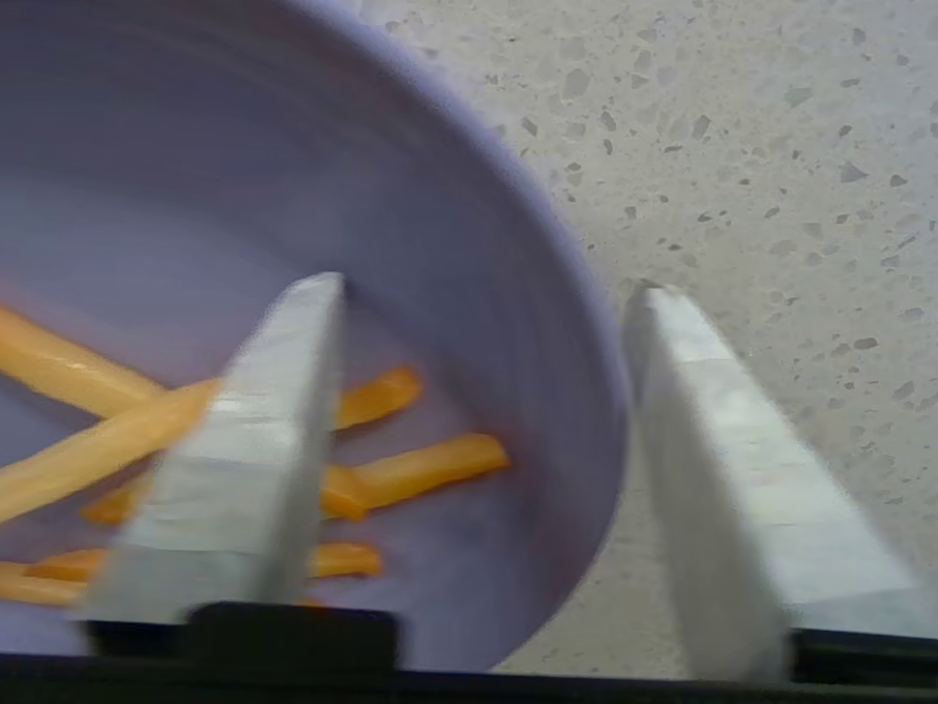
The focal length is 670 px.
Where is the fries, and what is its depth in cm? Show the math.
Position in the image: (26, 351)
Endpoints: (18, 381), (44, 328)
Apparent size = sqrt((44 - 18)**2 + (381 - 328)**2) = 59 px
Actual size ~ 1.2 cm
Depth = focal length * actual size / apparent size = 670 * 1.2 / 59 = 13.6 cm
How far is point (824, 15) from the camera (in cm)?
10.5
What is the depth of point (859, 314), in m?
0.139
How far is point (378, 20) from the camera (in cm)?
10.4
